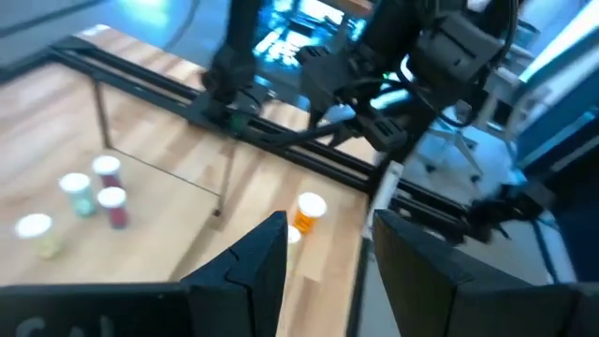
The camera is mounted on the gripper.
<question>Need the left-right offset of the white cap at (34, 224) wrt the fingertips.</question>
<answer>left 29.5 centimeters</answer>
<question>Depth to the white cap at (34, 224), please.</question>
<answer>31.7 centimeters</answer>
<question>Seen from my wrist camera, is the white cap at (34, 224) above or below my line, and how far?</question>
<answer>down 10.5 centimeters</answer>
